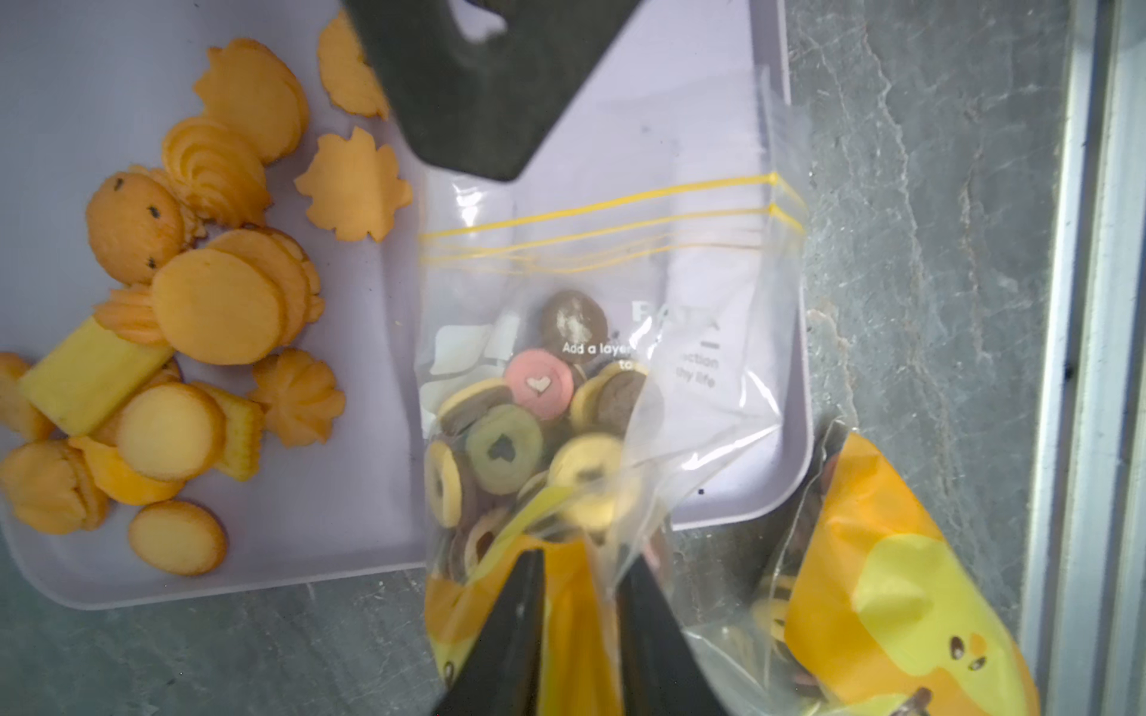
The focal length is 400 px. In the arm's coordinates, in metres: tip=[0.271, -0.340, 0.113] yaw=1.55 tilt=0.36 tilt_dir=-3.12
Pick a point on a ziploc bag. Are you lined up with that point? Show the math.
Ziploc bag: at (558, 404)
Going straight down, the gripper lands at: (578, 573)
Gap right in the image ~ -0.008 m
Gap up in the image ~ 0.023 m
Image right, in the arm's axes = (cos(yaw), sin(yaw)) = (cos(1.55), sin(1.55)) = (0.021, 1.000)
Image up, in the arm's axes = (-sin(yaw), cos(yaw)) = (-1.000, 0.021)
Move = gap right * image right + gap up * image up = -0.008 * (0.021, 1.000) + 0.023 * (-1.000, 0.021) = (-0.023, -0.008) m
Goal = tip + move = (0.271, -0.340) + (-0.023, -0.008) = (0.248, -0.348) m
Length of the move = sqrt((-0.023)**2 + (-0.008)**2) = 0.024 m
Lined up (within 0.02 m)? 0.024 >= 0.02, so no
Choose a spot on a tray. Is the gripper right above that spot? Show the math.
Tray: at (336, 523)
Going straight down, the gripper lands at: (578, 573)
Gap right in the image ~ -0.122 m
Gap up in the image ~ -0.043 m, ignoring height (the point only appears above the landing spot because of the viewpoint)
Image right, in the arm's axes = (cos(yaw), sin(yaw)) = (cos(1.55), sin(1.55)) = (0.021, 1.000)
Image up, in the arm's axes = (-sin(yaw), cos(yaw)) = (-1.000, 0.021)
Move = gap right * image right + gap up * image up = -0.122 * (0.021, 1.000) + (-0.043) * (-1.000, 0.021) = (0.040, -0.123) m
Goal = tip + move = (0.271, -0.340) + (0.040, -0.123) = (0.311, -0.463) m
Length of the move = sqrt(0.040**2 + (-0.123)**2) = 0.129 m
Lined up (within 0.02 m)? 0.129 >= 0.02, so no
